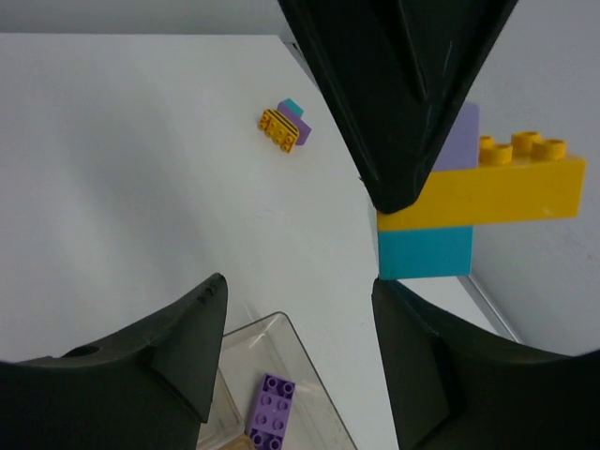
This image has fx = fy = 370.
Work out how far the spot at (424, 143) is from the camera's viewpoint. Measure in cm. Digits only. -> 10.5
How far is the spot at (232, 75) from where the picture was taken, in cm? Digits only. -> 58.5
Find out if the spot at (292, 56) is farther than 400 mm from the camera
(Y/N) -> Y.
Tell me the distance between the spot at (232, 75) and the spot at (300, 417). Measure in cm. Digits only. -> 49.7
